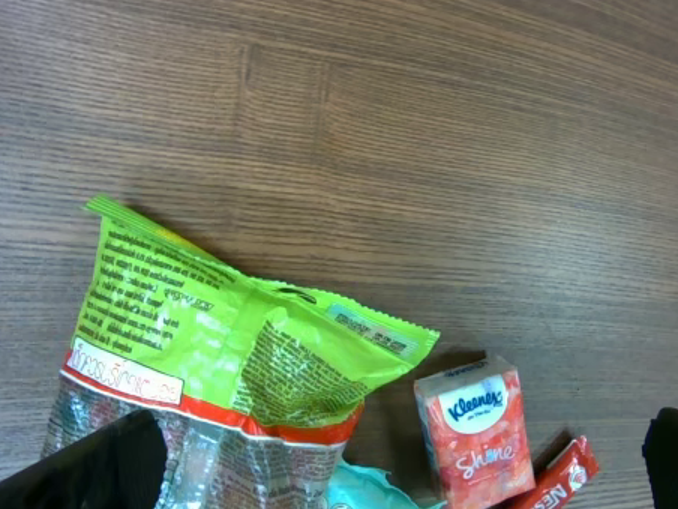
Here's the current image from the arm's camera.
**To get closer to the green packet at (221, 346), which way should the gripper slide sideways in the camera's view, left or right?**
Left

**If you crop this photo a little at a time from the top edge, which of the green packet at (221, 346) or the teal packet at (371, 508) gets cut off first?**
The green packet

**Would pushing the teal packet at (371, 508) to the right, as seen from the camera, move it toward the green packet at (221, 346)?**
No

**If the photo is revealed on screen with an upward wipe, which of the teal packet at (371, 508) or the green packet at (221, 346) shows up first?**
The teal packet

